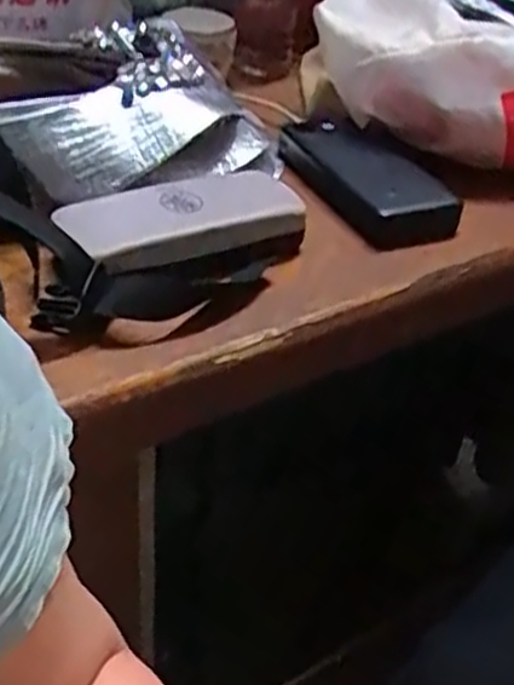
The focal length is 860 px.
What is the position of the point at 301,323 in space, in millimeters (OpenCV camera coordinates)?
(26, -11, 504)

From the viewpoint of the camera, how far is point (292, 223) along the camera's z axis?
1.791ft

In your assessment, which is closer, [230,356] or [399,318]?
[230,356]

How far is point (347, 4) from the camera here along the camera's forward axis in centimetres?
66.3

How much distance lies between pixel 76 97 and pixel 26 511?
34.7 centimetres

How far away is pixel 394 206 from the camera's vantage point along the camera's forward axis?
580mm

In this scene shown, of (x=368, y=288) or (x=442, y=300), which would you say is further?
(x=442, y=300)

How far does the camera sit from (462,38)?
59.5cm

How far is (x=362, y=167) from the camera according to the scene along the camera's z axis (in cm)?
63.0

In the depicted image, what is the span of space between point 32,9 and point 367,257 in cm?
31.6

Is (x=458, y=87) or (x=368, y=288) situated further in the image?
(x=458, y=87)

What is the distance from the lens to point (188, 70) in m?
0.580

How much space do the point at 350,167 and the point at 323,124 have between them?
0.165ft

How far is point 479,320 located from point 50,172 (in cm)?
32.6

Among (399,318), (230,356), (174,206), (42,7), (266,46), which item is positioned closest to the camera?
(230,356)

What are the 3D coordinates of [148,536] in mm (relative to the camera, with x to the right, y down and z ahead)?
(-74, 132, 578)

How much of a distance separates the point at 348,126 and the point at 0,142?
0.278 m

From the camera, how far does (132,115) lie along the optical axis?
21.63 inches

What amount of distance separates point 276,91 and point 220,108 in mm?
243

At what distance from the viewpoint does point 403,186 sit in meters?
0.600

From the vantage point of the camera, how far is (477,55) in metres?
0.593

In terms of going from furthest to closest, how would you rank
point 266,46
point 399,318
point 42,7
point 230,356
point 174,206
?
point 266,46 > point 42,7 > point 399,318 > point 174,206 > point 230,356

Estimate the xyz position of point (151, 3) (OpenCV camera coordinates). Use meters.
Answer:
(-0.089, -0.287, 0.740)
